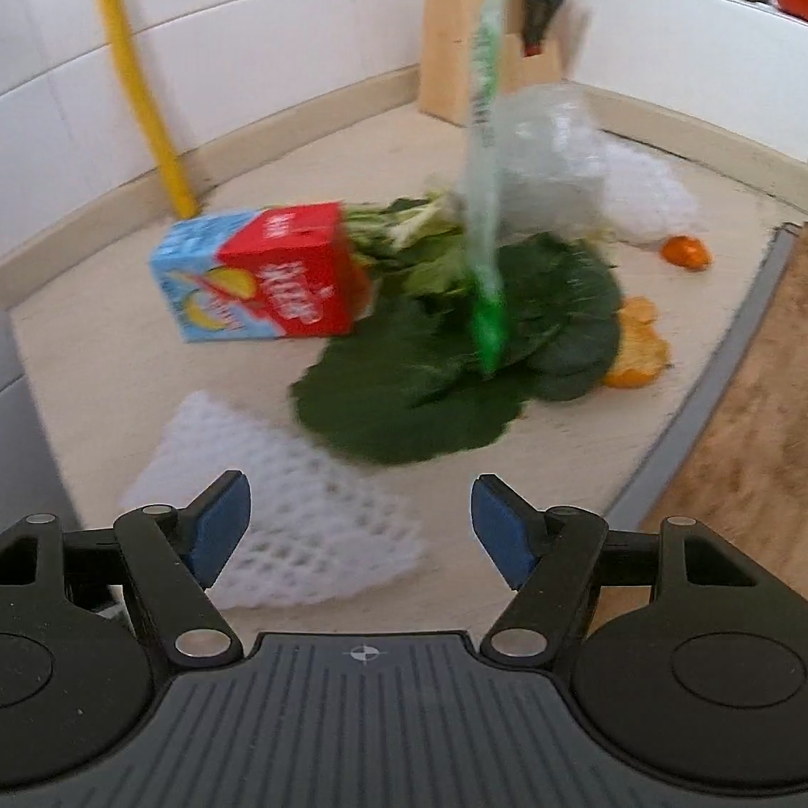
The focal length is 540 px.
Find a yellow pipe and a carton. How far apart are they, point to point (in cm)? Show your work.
Yellow pipe: pixel (148, 114), depth ≈ 38.6 cm
Carton: pixel (271, 272), depth ≈ 27.2 cm
Gap in the image plane ≈ 20.9 cm
Depth gap = 38.6 − 27.2 = 11.4 cm
Total distance = √(gap in the image plane² + depth gap²) = √(20.9² + 11.4²) = 23.8 cm
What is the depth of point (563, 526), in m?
0.089
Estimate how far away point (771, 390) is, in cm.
20.3
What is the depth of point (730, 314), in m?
0.271
